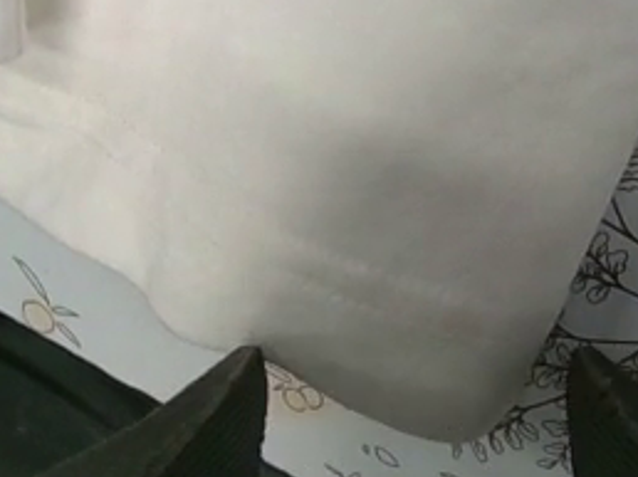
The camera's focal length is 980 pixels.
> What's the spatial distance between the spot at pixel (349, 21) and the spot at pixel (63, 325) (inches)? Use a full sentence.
The spot at pixel (349, 21) and the spot at pixel (63, 325) sit about 4.4 inches from each other.
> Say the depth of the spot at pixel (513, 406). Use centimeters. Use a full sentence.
Seen from the camera, the spot at pixel (513, 406) lies at a depth of 15.9 centimeters.
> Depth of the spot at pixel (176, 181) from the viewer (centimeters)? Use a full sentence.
From the lens, the spot at pixel (176, 181) is about 15.2 centimeters away.
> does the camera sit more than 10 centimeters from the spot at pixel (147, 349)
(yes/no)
yes
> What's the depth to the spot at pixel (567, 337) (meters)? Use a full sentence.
The camera is separated from the spot at pixel (567, 337) by 0.148 meters.
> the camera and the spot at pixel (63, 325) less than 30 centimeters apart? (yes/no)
yes
